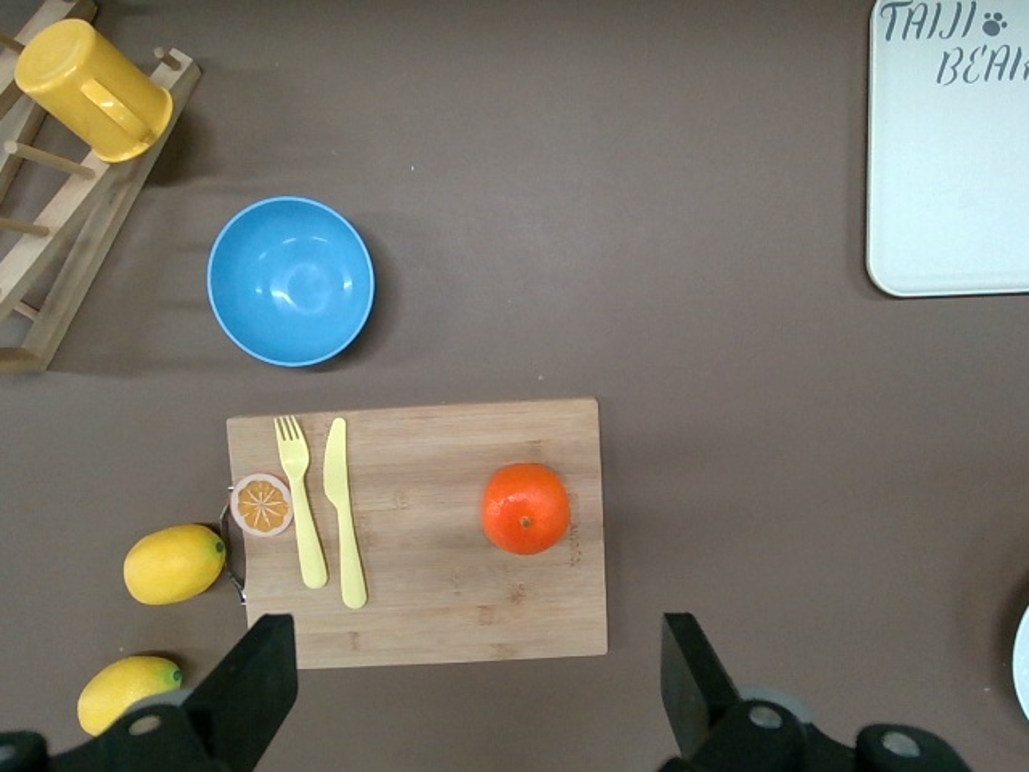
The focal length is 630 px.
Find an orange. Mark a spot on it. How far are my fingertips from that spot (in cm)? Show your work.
Where the fingertips would meet: pixel (480, 628), depth ≈ 16.4 cm
Orange: pixel (526, 513), depth ≈ 49.5 cm
Ahead = object depth − fingertip depth = 49.5 − 16.4 = 33.1 cm
Right of the fingertips ≈ 1.6 cm
Down from the fingertips ≈ 3.4 cm
Distance = √(ahead² + right² + down²) = √(33.1² + 1.6² + 3.4²) = 33.3 cm
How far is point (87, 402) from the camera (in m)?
0.560
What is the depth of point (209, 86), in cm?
53.3
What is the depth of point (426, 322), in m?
0.552
